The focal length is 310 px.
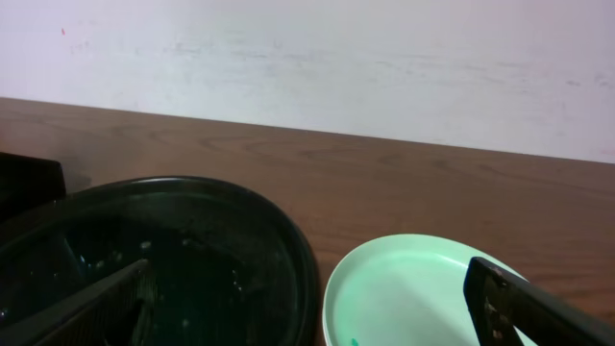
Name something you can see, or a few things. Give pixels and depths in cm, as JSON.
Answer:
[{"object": "table", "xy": [384, 187], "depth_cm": 45.4}]

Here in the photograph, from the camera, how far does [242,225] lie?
1.194 ft

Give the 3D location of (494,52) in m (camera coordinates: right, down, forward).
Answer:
(0.298, -0.188, 0.486)

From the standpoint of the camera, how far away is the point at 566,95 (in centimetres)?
49.3

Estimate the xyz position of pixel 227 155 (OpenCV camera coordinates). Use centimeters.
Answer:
(-13.1, -2.8, 52.9)

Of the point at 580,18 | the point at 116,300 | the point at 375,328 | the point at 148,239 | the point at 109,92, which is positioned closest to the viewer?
the point at 116,300

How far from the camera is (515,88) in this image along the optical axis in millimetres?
505

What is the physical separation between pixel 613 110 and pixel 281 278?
1.901ft

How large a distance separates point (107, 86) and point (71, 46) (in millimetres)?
100

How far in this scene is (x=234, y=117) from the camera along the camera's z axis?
64.8 cm

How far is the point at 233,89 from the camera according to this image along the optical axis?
617 mm

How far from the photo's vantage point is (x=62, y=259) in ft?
1.033

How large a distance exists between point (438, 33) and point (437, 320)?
0.424 meters

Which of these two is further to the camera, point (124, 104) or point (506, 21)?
point (124, 104)

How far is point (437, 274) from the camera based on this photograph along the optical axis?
12.08 inches

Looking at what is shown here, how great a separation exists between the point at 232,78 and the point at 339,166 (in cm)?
28.2

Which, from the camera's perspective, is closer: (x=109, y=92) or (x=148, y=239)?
(x=148, y=239)

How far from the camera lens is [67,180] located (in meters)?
0.453
